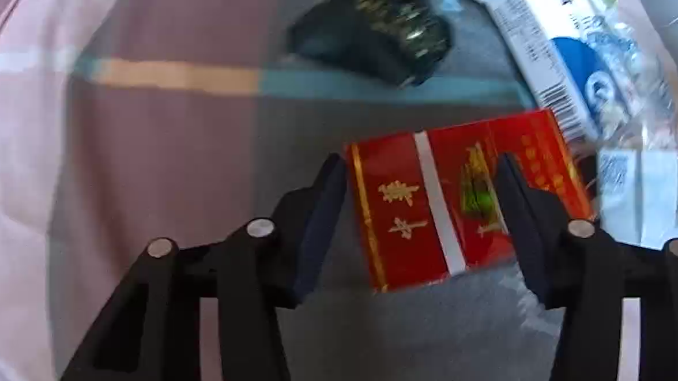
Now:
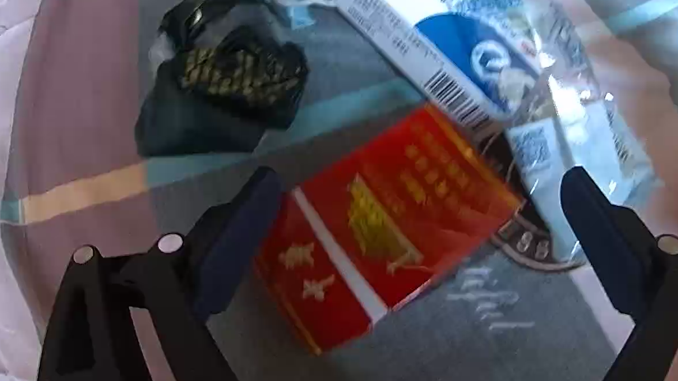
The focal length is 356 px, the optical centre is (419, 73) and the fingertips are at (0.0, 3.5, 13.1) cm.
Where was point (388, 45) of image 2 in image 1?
[522, 48]
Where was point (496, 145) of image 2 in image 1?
[585, 161]
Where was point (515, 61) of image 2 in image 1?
[618, 97]
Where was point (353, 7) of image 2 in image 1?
[502, 8]
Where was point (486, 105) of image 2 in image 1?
[586, 125]
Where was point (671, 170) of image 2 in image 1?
out of view
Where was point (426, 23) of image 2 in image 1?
[559, 41]
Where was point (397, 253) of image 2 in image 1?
[490, 220]
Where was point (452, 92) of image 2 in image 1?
[563, 105]
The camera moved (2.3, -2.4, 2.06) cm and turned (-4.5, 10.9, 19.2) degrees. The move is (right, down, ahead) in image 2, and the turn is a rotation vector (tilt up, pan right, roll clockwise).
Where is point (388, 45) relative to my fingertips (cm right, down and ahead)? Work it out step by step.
In image 1: (522, 48)
Lens distortion: small
Corrected for the turn = (522, 48) rotated by (4.5, -10.9, -19.2) degrees = (436, 1)
Shift in x = 436 - 388 = 48 px
Pixels from centre = 436 - 419 = 17 px
Depth = (focal length * move right - pixels from centre * move ahead) / shift = (356 * 2.3 - 17 * 2.06) / 48 = (818.8 - 35.02) / 48 = 783.78 / 48 = 16.3 cm
Right of the camera = (x - centre x) * depth / focal length = (388 - 419) * 16.3 / 356 = -1.4 cm
Down from the camera = (y - centre y) * depth / focal length = (45 - 73) * 16.3 / 356 = -1.3 cm
From the fingertips = (right, down, depth) - fingertips = (-1.4, -1.3, 16.3) - (0.0, 3.5, 13.1) = (-1.4, -4.8, 3.2) cm
Between the fingers? no
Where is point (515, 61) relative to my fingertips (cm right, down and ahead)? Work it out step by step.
In image 1: (618, 97)
Lens distortion: too large to triangulate
Depth by eye ~ 15.2 cm
Right of the camera = (x - centre x) * depth / focal length = (515 - 419) * 15.2 / 356 = 4.1 cm
Down from the camera = (y - centre y) * depth / focal length = (61 - 73) * 15.2 / 356 = -0.5 cm
From the fingertips = (right, down, depth) - fingertips = (4.1, -0.5, 15.2) - (0.0, 3.5, 13.1) = (4.1, -4.0, 2.1) cm
Between the fingers? no
